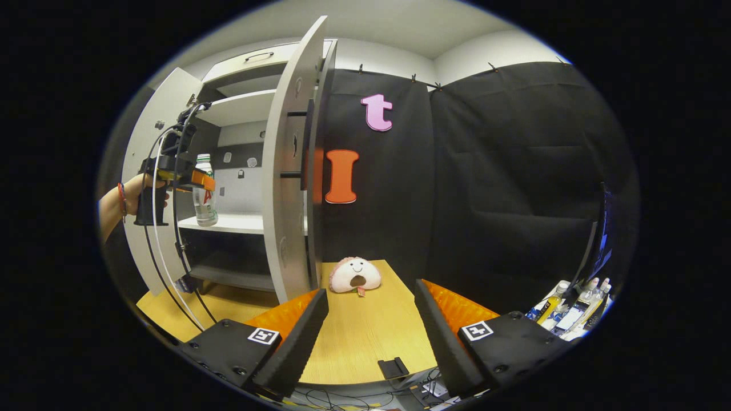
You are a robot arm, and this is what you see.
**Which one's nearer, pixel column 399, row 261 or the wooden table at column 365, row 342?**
The wooden table at column 365, row 342

